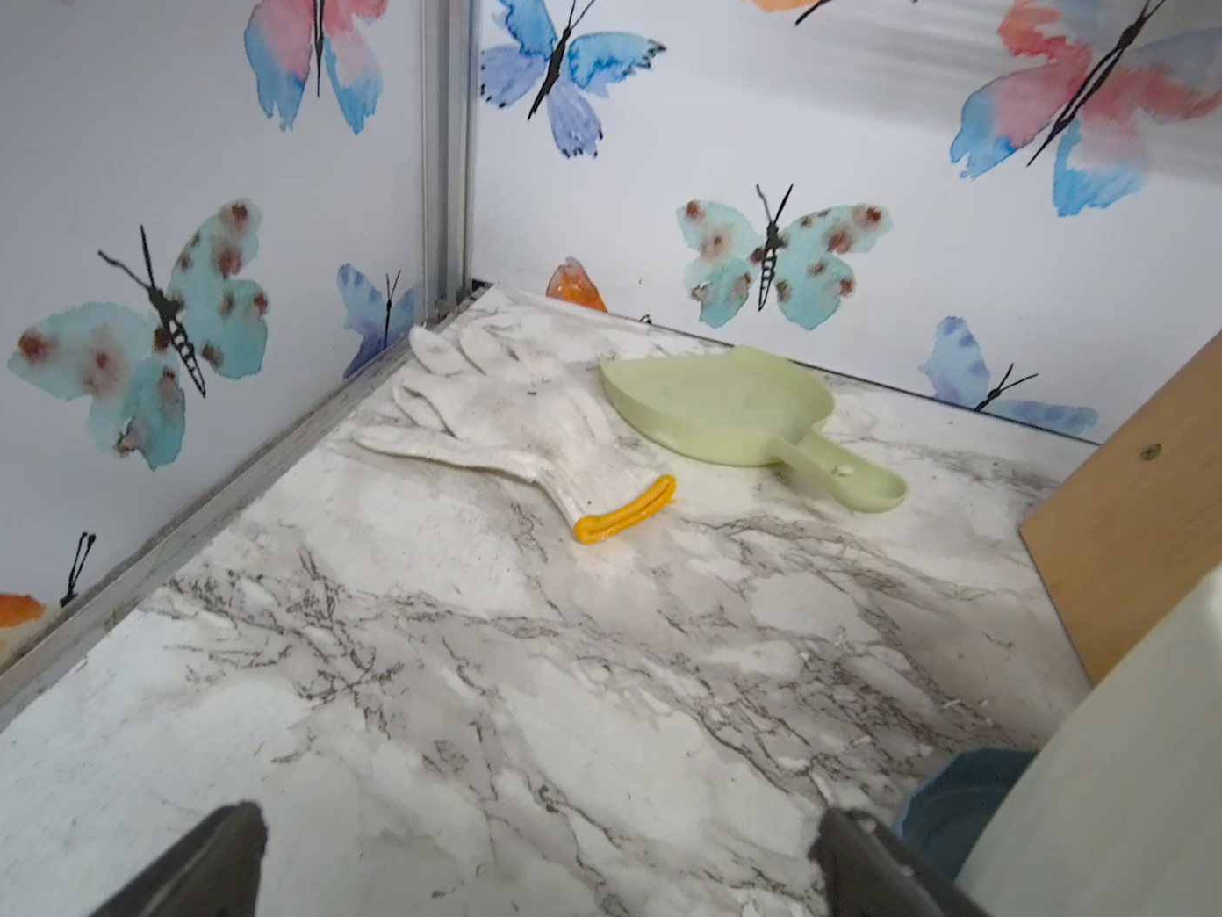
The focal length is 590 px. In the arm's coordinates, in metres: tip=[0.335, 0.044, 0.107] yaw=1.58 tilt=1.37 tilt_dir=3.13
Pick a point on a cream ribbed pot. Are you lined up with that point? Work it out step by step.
Cream ribbed pot: at (1147, 786)
Going straight down, the gripper lands: below the picture
Error right in the picture ≈ 0.116 m
Error up in the picture ≈ 0.014 m
Picture right, in the arm's axes = (cos(yaw), sin(yaw)) = (cos(1.58), sin(1.58)) = (-0.009, 1.000)
Picture up, in the arm's axes = (-sin(yaw), cos(yaw)) = (-1.000, -0.009)
Move = error right × picture right + error up × picture up = 0.116 × (-0.009, 1.000) + 0.014 × (-1.000, -0.009) = (-0.015, 0.116) m
New position = tip + move = (0.335, 0.044) + (-0.015, 0.116) = (0.320, 0.160) m
Length of the move = √((-0.015)² + 0.116²) = 0.117 m
Lined up (within 0.02 m)? 0.117 ≥ 0.02, so no
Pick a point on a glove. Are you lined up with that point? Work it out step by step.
Glove: at (508, 422)
Going straight down, the gripper lands: below the picture
Error right in the picture ≈ -0.008 m
Error up in the picture ≈ 0.241 m
Picture right, in the arm's axes = (cos(yaw), sin(yaw)) = (cos(1.58), sin(1.58)) = (-0.009, 1.000)
Picture up, in the arm's axes = (-sin(yaw), cos(yaw)) = (-1.000, -0.009)
Move = error right × picture right + error up × picture up = -0.008 × (-0.009, 1.000) + 0.241 × (-1.000, -0.009) = (-0.241, -0.010) m
New position = tip + move = (0.335, 0.044) + (-0.241, -0.010) = (0.094, 0.034) m
Length of the move = √((-0.241)² + (-0.010)²) = 0.241 m
Lined up (within 0.02 m)? 0.241 ≥ 0.02, so no
